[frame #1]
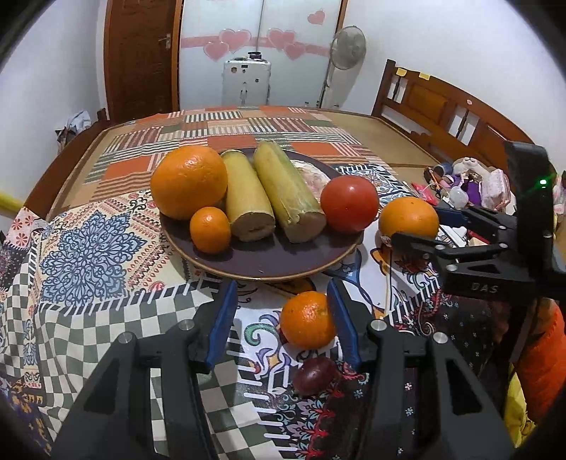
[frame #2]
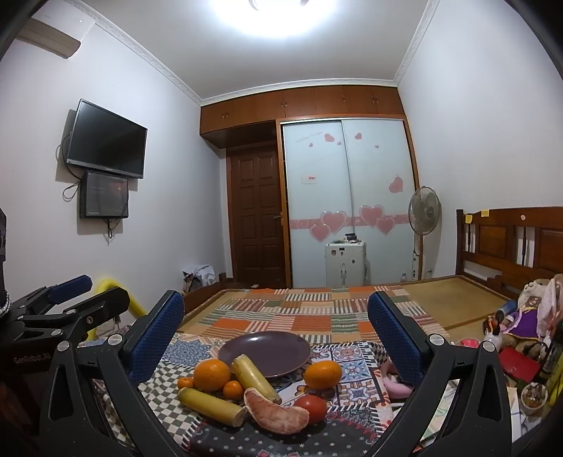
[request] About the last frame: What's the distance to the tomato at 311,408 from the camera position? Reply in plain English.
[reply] Looks like 217 mm.
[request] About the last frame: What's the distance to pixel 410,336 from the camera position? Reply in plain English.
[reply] Looks like 69 mm.
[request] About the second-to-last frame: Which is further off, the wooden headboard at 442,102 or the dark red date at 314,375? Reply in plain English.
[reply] The wooden headboard is the farther one.
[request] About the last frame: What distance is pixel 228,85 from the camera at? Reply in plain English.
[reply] Approximately 2172 mm.
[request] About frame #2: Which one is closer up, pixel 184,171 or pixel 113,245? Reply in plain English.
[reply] Pixel 113,245 is closest.
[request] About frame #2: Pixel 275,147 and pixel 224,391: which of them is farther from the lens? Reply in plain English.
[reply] Pixel 275,147 lies farther out.
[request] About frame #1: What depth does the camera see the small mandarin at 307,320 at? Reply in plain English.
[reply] 110 mm or so.
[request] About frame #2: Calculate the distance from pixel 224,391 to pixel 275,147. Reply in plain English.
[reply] Looks like 3053 mm.
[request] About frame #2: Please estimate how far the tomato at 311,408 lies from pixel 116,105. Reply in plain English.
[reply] Best guess: 1983 mm.
